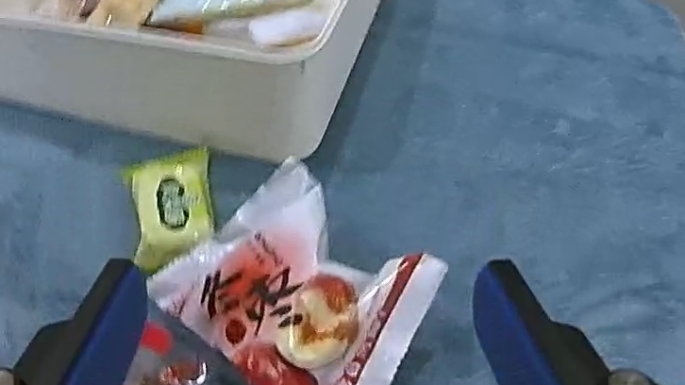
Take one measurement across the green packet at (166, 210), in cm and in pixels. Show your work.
Physical size: about 3.9 cm
Endpoints: (137, 214), (211, 206)
Size in the image = sqrt((211 - 137)^2 + (214 - 206)^2) = 74 px
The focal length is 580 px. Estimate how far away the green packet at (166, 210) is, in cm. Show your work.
Depth = focal length * physical size / size in the image = 580 * 3.9 / 74 = 30.6 cm
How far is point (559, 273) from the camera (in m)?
0.263
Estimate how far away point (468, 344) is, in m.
0.239
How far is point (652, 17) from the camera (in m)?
0.436
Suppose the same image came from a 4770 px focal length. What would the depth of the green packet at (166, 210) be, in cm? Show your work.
Depth = focal length * physical size / size in the image = 4770 * 3.9 / 74 = 251.4 cm
